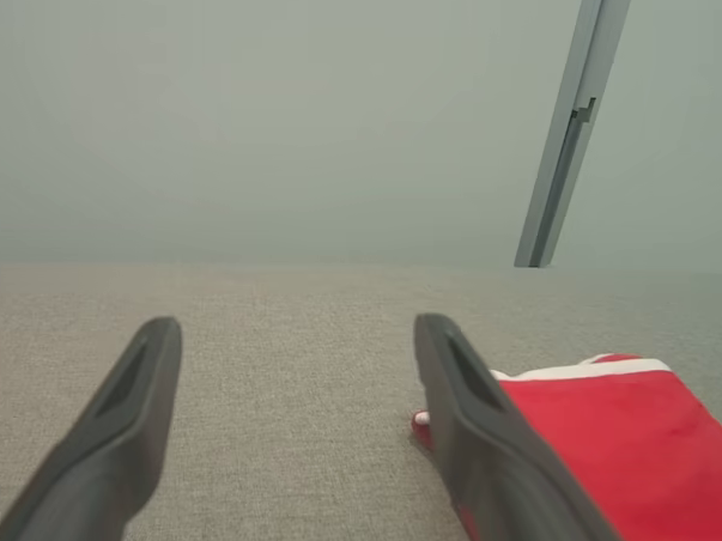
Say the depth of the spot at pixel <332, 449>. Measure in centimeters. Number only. 29.9
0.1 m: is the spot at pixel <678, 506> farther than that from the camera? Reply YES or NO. YES
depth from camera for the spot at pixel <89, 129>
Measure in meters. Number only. 0.716
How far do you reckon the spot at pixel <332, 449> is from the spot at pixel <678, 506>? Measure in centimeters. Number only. 15.2
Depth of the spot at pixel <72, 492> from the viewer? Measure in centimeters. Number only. 6.5
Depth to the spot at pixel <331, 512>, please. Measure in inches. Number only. 10.4
